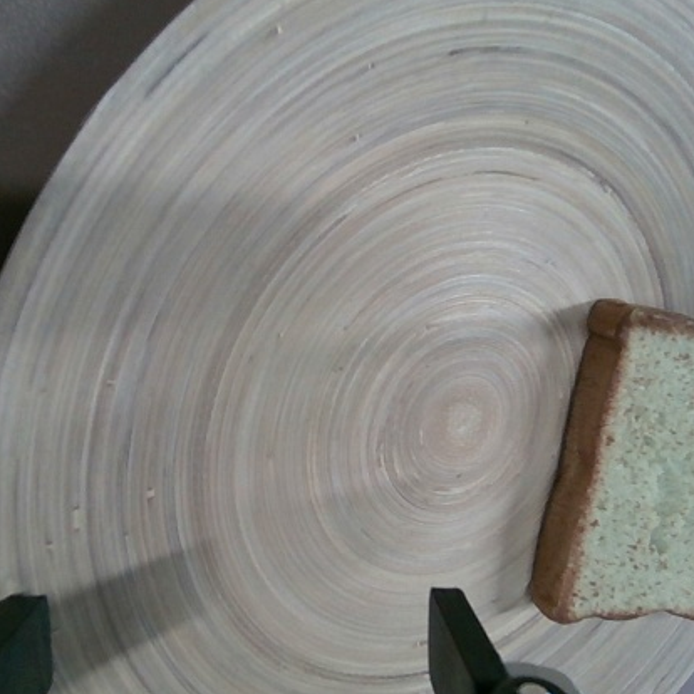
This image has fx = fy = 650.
In the camera view, which horizontal direction from the bread at (683,502) is the gripper in? left
Toward the round tan wooden plate at (280,351): must the bread at (683,502) shift left or right in the frame? left
If the bread at (683,502) were slid to the round tan wooden plate at (280,351), which way would it move in the image, down or up? up
If the gripper moves 60mm forward, will its fingertips overshoot the bread at (683,502)? no
